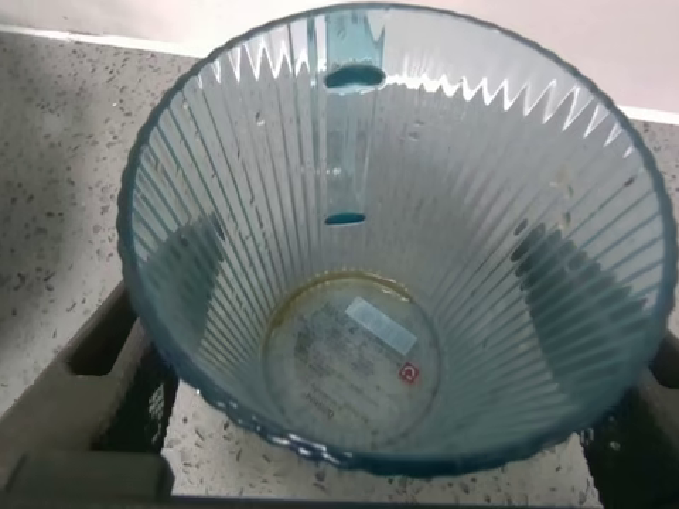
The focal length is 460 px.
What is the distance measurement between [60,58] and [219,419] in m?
0.206

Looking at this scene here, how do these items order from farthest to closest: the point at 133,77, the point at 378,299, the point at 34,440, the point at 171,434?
the point at 133,77 → the point at 378,299 → the point at 171,434 → the point at 34,440

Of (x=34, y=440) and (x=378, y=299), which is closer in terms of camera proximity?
(x=34, y=440)

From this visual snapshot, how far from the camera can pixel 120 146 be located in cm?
20.8

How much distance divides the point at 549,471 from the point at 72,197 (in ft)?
0.696

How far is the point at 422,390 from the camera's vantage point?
0.160m

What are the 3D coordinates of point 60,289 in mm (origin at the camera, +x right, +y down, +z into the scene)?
(-108, 13, 174)

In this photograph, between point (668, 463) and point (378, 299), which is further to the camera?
point (378, 299)

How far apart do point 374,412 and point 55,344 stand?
11.8 cm

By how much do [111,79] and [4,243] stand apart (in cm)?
9.8

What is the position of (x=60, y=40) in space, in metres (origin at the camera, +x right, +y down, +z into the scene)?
(-0.149, -0.115, 0.240)

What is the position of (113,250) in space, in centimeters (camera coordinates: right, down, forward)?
(-9.1, -0.1, 18.3)

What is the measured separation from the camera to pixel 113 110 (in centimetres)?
21.8

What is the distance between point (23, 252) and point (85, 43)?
0.417 feet

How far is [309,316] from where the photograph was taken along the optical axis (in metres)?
0.170

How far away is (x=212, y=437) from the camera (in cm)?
15.1

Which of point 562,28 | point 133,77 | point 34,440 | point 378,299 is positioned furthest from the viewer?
point 133,77

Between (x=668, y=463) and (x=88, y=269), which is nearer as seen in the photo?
(x=668, y=463)

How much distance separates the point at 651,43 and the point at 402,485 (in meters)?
0.206

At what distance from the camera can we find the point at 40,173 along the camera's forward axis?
19.9 centimetres

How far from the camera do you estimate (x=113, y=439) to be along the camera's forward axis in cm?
6.9

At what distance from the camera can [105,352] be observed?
81mm

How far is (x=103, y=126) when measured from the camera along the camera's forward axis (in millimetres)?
213
